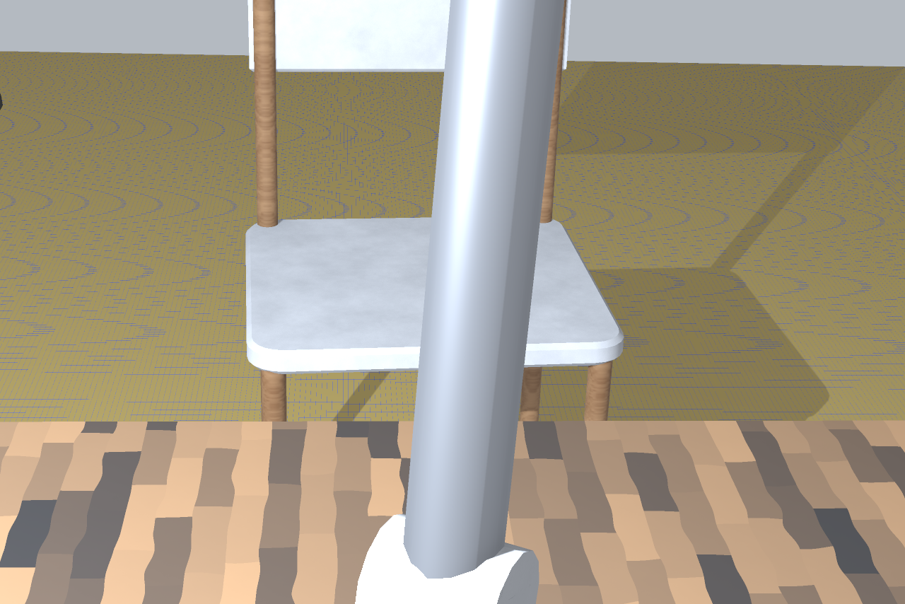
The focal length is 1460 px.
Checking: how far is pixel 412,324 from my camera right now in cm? approximately 171.2 cm
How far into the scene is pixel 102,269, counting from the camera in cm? approximately 298.8 cm
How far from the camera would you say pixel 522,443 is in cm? approximately 113.2 cm
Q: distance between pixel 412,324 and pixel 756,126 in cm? approximately 256.4 cm
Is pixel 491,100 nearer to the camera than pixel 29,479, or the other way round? pixel 491,100
